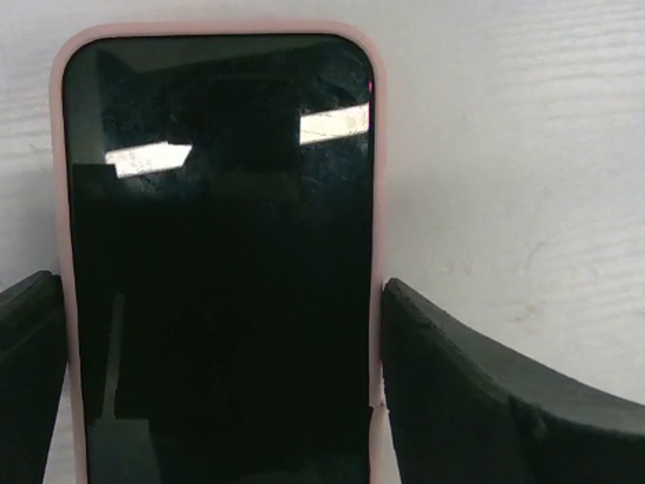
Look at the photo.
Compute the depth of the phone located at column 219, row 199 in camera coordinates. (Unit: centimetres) 12.7 centimetres
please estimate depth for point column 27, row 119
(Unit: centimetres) 13.4 centimetres
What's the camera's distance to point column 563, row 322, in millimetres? 177 millimetres
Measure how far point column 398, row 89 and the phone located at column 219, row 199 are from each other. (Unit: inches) 2.2 inches
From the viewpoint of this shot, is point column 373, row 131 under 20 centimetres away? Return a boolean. True
